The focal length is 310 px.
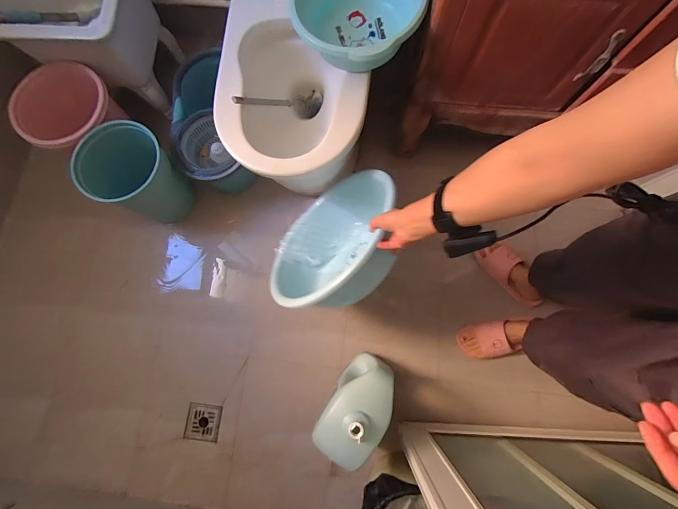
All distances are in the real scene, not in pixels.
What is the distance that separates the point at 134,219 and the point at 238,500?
3.201 feet

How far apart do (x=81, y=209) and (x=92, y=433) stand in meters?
0.762

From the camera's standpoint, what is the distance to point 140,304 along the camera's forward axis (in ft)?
3.492

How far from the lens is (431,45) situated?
0.683 m

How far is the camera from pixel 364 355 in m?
0.885

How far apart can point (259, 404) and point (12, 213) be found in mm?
1062

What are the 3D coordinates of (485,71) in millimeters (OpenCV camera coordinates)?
(344, -428, 726)

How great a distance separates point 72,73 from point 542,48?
1217mm

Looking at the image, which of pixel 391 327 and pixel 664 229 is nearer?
pixel 664 229

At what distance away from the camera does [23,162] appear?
107.8 centimetres

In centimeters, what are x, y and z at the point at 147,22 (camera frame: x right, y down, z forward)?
(-63.9, -77.3, 103.3)

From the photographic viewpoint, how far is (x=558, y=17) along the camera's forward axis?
1.946ft

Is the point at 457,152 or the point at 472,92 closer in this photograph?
the point at 472,92

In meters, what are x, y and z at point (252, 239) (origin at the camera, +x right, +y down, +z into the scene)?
(-0.311, -0.053, 1.117)

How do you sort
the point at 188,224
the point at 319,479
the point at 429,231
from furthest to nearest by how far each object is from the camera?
1. the point at 188,224
2. the point at 319,479
3. the point at 429,231

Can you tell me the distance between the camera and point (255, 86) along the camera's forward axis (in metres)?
0.897

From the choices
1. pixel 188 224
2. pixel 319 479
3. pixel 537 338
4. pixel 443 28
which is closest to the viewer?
pixel 443 28

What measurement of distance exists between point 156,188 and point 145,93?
0.373 m

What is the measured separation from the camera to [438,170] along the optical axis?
1043 mm

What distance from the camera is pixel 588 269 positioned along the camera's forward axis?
0.653 metres

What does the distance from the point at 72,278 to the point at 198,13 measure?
3.481 feet

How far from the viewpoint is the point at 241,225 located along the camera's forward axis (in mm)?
1123

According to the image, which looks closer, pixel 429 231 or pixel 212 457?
pixel 429 231
